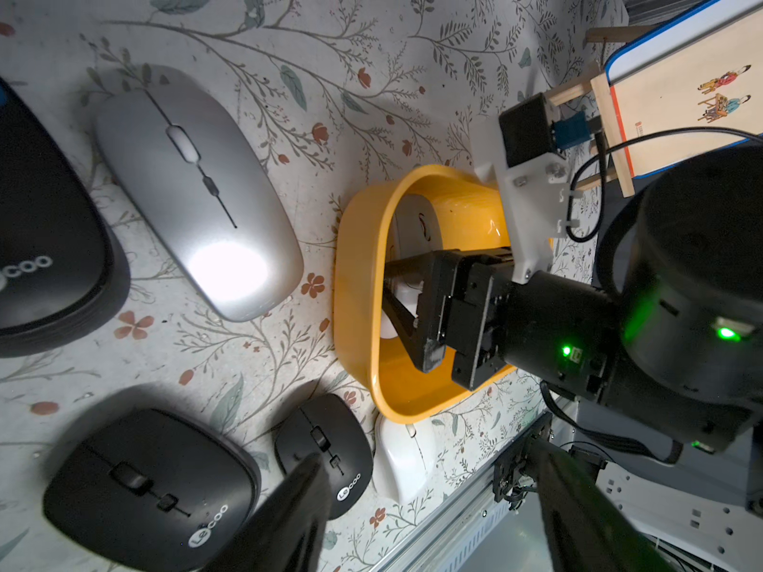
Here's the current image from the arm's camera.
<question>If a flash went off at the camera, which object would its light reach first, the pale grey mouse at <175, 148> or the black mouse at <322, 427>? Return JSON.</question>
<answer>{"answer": "the pale grey mouse"}</answer>
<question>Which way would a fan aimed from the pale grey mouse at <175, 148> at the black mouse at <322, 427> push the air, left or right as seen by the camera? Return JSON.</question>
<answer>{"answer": "right"}</answer>
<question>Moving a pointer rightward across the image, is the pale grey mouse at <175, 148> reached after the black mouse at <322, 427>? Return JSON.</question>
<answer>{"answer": "no"}</answer>
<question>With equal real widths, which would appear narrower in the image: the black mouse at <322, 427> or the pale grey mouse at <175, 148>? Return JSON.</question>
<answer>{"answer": "the black mouse"}</answer>
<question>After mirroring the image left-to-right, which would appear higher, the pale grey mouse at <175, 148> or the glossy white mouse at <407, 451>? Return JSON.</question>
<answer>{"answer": "the pale grey mouse"}</answer>
